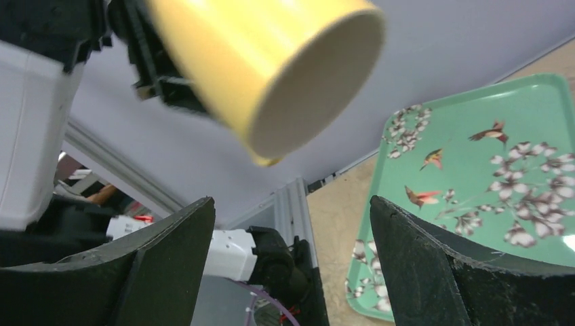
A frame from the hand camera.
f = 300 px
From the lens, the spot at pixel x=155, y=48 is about 0.205 meters away.
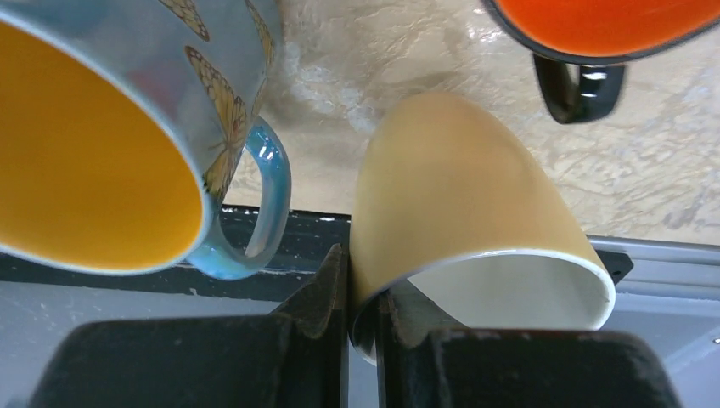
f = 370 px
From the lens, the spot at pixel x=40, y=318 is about 0.360 meters away.
